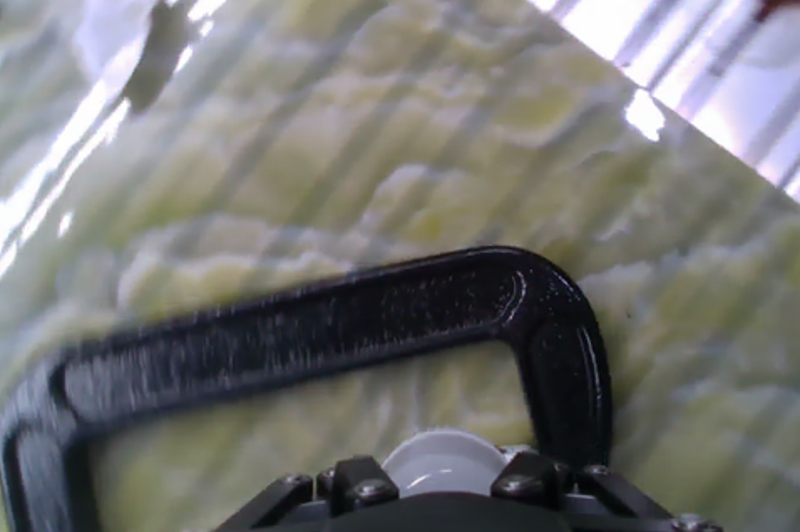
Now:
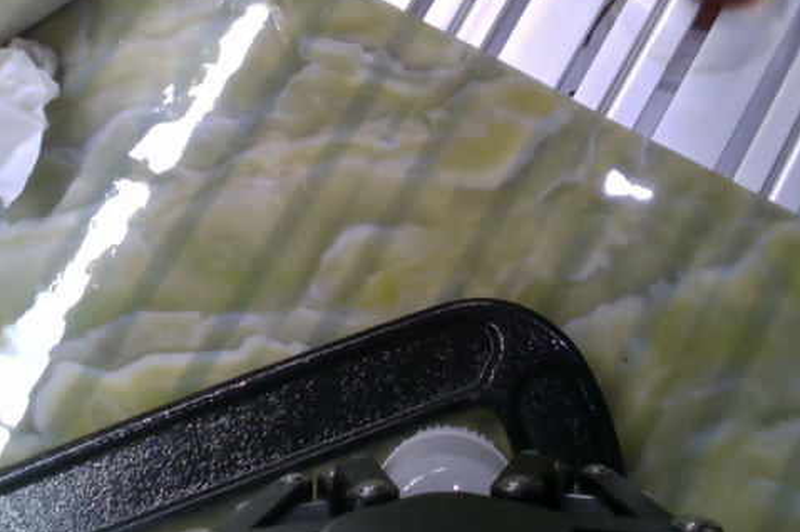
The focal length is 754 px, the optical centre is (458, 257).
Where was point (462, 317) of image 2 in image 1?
[492, 261]
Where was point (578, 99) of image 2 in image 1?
[629, 74]
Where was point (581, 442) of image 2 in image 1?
[579, 380]
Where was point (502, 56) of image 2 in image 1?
[565, 23]
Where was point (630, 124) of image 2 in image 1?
[673, 104]
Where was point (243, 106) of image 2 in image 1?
[323, 37]
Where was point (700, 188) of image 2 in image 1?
[724, 172]
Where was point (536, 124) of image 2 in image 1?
[587, 92]
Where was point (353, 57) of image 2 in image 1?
[430, 4]
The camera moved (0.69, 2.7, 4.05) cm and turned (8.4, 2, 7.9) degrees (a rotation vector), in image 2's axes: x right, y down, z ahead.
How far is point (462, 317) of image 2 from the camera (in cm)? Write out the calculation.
In image 1: (492, 261)
Lens distortion: small
Corrected for the turn = (492, 261) rotated by (-8.4, -2, -7.9) degrees = (474, 369)
Disparity in y = 369 - 317 = 52 px
Pixels from centre = 369 - 257 = 112 px
Depth = (focal length · move down - pixels from centre · move ahead) / disparity = (754 · 2.7 - 112 · 4.05) / 52 = (2035.8 - 453.6) / 52 = 1582.2 / 52 = 30.4 cm
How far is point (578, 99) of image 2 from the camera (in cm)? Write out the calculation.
In image 1: (629, 74)
Lens distortion: small
Corrected for the turn = (629, 74) rotated by (-8.4, -2, -7.9) degrees = (579, 169)
Disparity in y = 169 - 99 = 70 px
Pixels from centre = 169 - 257 = -88 px
Depth = (focal length · move down - pixels from centre · move ahead) / disparity = (754 · 2.7 - (-88) · 4.05) / 70 = (2035.8 - (-356.4)) / 70 = 2392.2 / 70 = 34.2 cm
